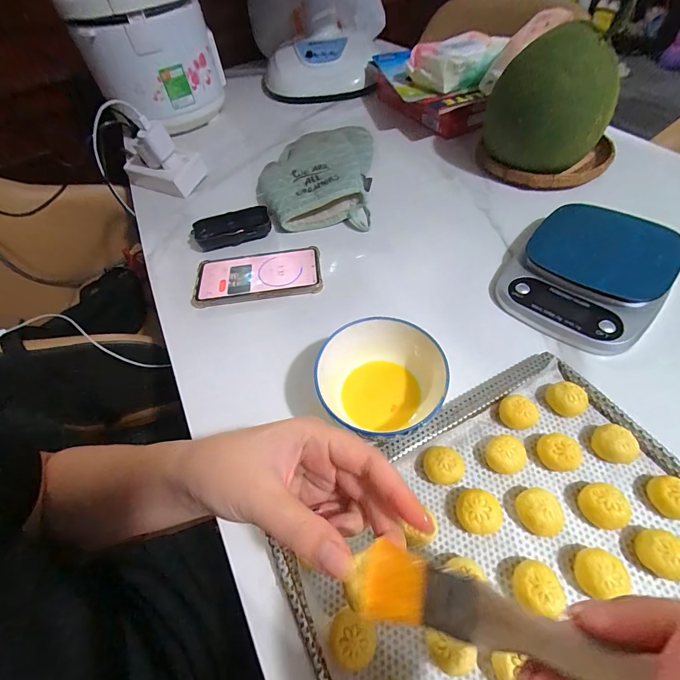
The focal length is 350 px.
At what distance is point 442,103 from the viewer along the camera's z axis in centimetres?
60.4

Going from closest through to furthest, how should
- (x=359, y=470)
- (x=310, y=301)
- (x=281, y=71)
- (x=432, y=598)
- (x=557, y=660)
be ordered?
1. (x=557, y=660)
2. (x=432, y=598)
3. (x=359, y=470)
4. (x=310, y=301)
5. (x=281, y=71)

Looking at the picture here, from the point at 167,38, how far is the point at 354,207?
0.506 meters

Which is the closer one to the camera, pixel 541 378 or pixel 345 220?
pixel 541 378

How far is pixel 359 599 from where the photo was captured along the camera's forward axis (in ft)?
0.489

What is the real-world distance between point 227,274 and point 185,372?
7.64 inches

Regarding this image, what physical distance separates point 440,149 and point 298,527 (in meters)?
0.661

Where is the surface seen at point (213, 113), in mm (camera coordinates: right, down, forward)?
(-273, -488, 762)

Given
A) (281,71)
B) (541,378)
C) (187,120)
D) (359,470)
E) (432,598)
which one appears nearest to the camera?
(432,598)

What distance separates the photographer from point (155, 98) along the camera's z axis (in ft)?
2.265

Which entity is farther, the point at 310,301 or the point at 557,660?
the point at 310,301

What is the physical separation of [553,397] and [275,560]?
0.892ft

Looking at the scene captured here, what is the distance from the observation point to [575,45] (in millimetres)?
429

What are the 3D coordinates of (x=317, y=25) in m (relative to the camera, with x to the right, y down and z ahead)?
(-0.056, -0.775, 0.869)

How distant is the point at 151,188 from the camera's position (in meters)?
0.635

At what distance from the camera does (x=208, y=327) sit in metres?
0.536

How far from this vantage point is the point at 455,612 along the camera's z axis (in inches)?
5.18

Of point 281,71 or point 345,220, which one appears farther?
point 281,71

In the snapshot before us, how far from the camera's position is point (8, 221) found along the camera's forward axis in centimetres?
73.8

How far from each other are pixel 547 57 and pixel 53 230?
971 mm

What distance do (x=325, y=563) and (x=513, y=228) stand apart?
0.476 metres

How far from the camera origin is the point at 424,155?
0.619 meters

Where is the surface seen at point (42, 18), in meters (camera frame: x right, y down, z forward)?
(-0.571, -0.619, 0.679)
